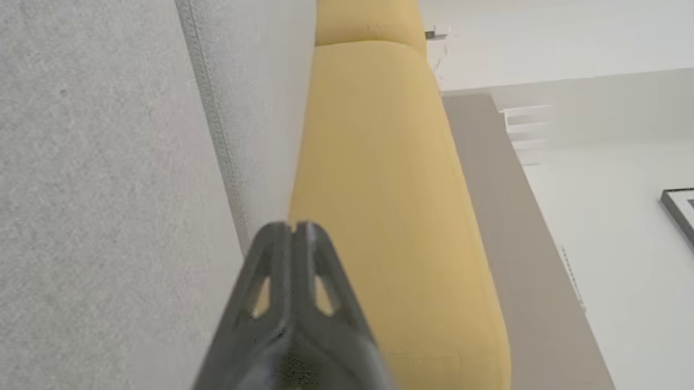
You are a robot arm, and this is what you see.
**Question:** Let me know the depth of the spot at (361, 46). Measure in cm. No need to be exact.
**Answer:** 166 cm

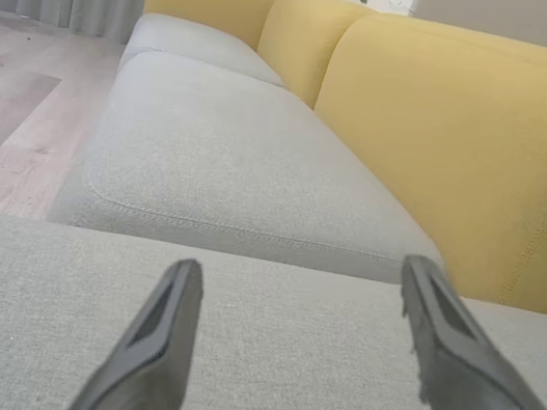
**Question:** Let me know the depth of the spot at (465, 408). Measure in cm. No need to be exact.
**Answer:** 7 cm

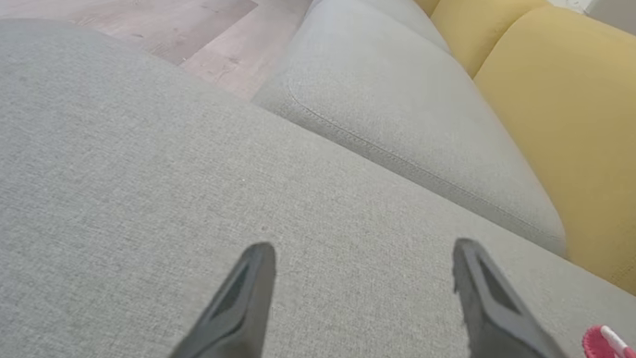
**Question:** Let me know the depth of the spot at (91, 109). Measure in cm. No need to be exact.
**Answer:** 34 cm

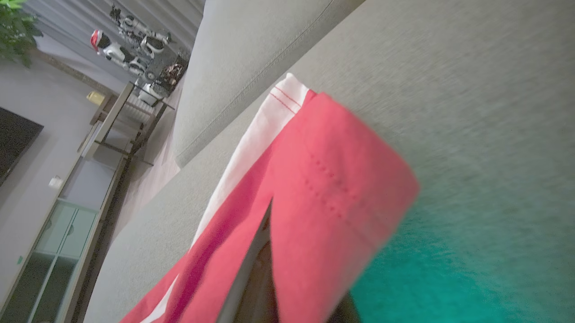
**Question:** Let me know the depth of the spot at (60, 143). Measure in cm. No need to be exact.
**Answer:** 220 cm

